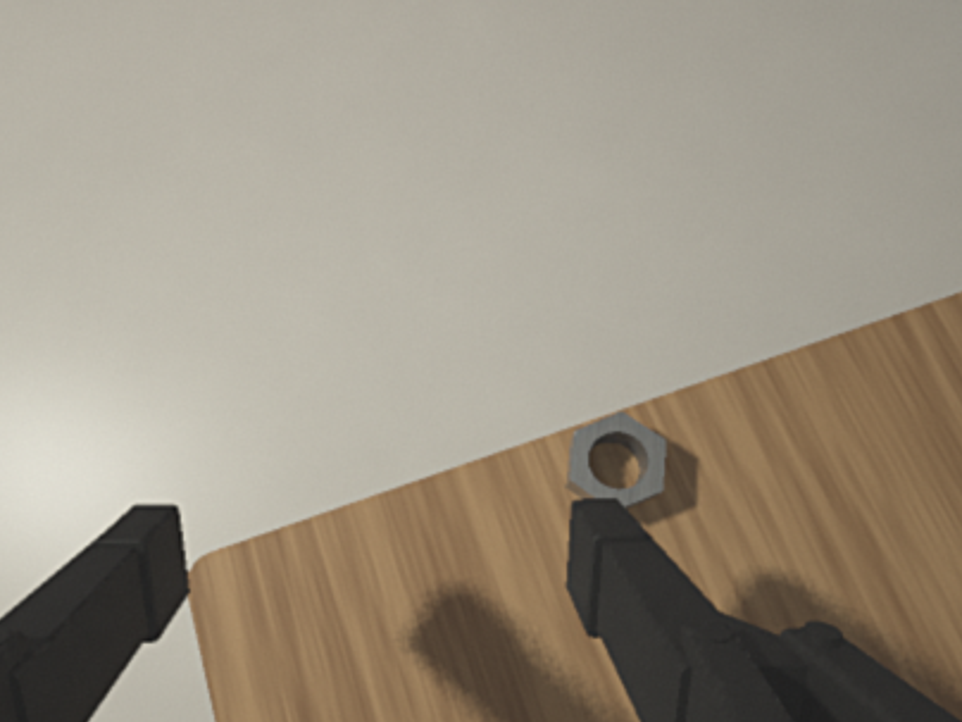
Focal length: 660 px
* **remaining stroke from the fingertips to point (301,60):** 15 cm
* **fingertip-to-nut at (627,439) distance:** 9 cm
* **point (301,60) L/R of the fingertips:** left
